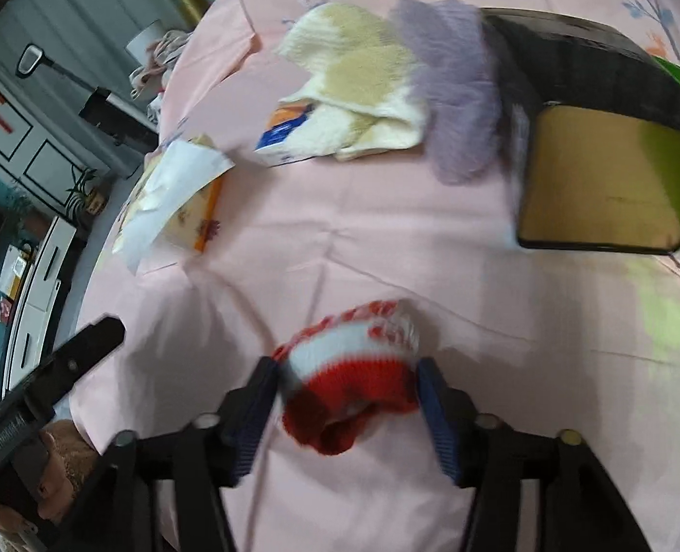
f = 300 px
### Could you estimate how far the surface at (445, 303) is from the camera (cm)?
That's 14.2 cm.

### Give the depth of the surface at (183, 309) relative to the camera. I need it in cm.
Somewhere near 21.1 cm.

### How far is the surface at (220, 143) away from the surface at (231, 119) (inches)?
Estimated: 2.0 in.

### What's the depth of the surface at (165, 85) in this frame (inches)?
Looks like 19.1 in.

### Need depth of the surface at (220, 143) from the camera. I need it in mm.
The surface at (220, 143) sits about 312 mm away.

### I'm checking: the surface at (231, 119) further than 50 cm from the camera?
No

